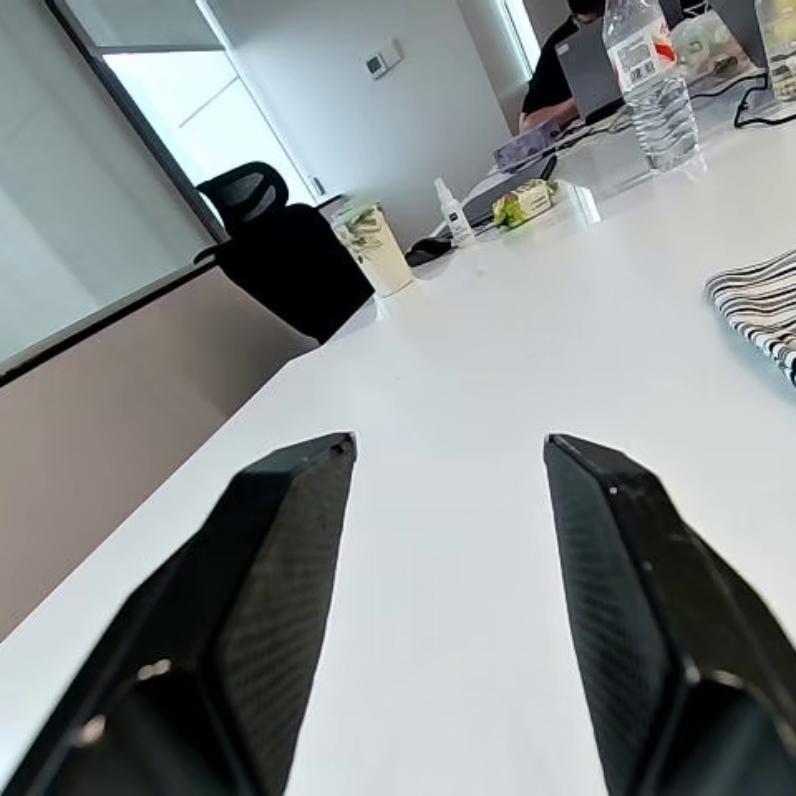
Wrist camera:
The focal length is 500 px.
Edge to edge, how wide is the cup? Approx. 7.5 centimetres.
